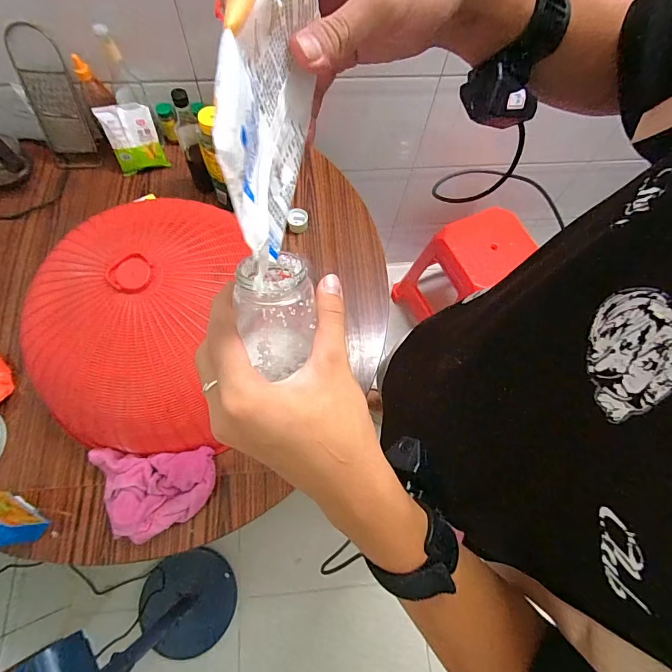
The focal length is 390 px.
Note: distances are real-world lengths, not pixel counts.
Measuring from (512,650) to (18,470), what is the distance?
88.7cm

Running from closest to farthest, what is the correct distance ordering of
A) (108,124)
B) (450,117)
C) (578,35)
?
(578,35) < (108,124) < (450,117)

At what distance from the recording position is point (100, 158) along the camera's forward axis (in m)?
1.056

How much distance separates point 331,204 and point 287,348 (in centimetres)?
85.5

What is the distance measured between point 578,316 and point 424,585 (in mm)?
345

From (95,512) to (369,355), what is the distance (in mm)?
632

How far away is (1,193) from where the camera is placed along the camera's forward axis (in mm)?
992

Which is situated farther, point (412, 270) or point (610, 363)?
point (412, 270)

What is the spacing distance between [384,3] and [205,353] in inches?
8.90

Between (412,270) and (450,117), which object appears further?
(412,270)

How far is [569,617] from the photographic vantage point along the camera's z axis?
271mm

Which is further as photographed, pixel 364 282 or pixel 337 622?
pixel 337 622

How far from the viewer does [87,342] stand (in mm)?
640

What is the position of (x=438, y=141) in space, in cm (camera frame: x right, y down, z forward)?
(33.4, -63.6, 127.3)

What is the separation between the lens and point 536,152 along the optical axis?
56.98 inches

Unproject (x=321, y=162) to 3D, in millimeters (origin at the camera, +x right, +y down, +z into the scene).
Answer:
(-43, -498, 1116)

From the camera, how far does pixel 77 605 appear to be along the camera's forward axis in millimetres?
1280

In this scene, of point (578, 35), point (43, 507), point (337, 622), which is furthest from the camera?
point (337, 622)

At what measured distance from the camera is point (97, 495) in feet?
2.464

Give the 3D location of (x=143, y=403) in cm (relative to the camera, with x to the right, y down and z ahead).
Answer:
(-32.5, 11.4, 65.3)

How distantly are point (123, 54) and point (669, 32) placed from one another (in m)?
1.047

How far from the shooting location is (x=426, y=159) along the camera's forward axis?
1.347 metres

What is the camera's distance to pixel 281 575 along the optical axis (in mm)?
1442
